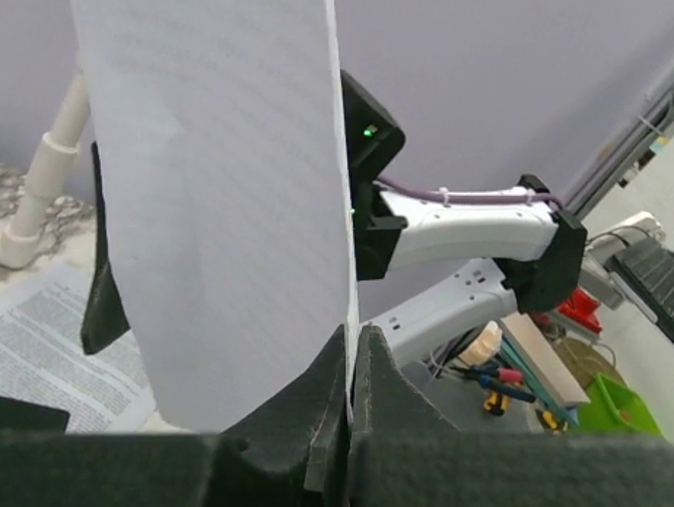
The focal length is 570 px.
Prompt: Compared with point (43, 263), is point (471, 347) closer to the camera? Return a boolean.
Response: False

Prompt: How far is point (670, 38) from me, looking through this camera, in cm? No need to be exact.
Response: Around 71 centimeters

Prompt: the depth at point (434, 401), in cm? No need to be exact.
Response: Around 91 centimeters

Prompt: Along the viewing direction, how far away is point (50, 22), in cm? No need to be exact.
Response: Around 75 centimeters

